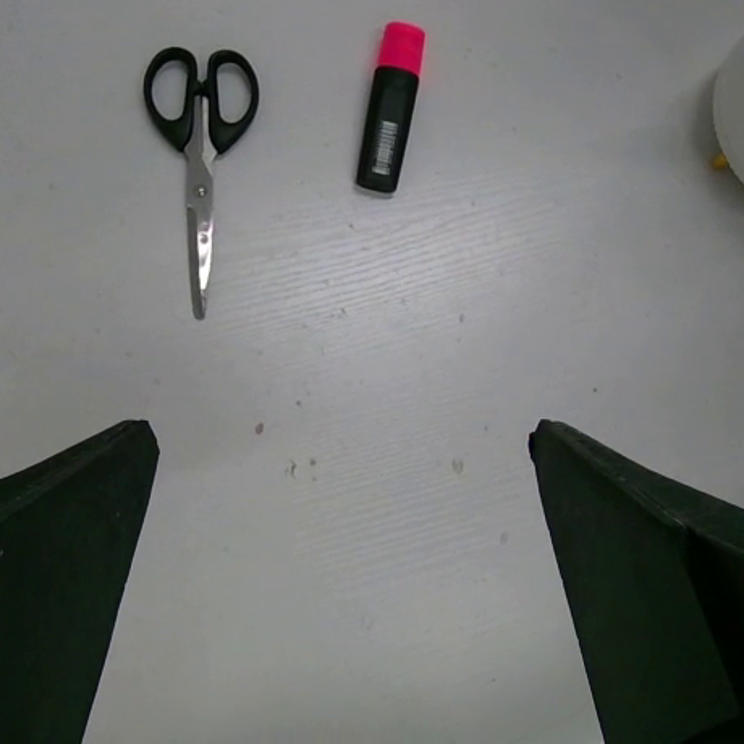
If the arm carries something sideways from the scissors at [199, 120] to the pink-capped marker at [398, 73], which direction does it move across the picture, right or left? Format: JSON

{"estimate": "right"}

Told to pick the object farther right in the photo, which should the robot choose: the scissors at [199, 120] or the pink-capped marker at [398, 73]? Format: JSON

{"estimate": "the pink-capped marker"}

